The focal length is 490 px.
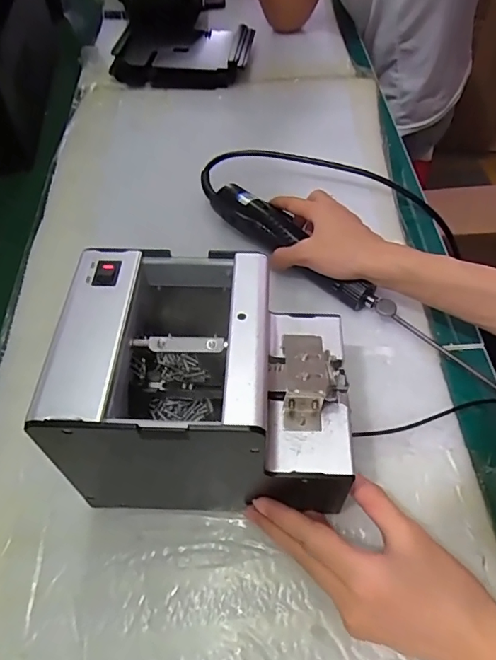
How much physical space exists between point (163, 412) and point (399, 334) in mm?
224

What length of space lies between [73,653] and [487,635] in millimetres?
246

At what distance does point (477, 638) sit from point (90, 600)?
0.780 ft

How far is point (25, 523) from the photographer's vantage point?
0.363 meters

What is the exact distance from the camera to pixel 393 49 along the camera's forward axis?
2.654 feet

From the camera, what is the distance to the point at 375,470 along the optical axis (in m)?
0.380

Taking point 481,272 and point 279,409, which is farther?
point 481,272

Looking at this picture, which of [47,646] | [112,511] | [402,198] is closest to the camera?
[47,646]

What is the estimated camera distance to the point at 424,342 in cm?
43.3

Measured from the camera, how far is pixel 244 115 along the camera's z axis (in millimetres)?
655

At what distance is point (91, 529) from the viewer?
358 mm

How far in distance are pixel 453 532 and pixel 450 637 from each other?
0.296ft

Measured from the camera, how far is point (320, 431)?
31.8 centimetres

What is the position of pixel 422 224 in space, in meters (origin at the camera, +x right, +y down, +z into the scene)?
(0.198, -0.119, 0.549)

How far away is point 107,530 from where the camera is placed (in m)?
0.358

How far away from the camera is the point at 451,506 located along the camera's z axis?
362 millimetres

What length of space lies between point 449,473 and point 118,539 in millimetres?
249

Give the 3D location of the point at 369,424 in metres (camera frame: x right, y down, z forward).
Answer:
(0.099, 0.076, 0.398)

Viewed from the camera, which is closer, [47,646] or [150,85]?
[47,646]

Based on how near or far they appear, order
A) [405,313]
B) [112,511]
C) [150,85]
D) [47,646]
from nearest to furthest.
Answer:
[47,646] → [112,511] → [405,313] → [150,85]

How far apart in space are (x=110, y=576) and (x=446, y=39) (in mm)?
890

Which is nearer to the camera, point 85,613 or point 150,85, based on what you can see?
point 85,613

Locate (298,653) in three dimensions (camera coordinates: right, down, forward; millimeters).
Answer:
(32, 203, 314)
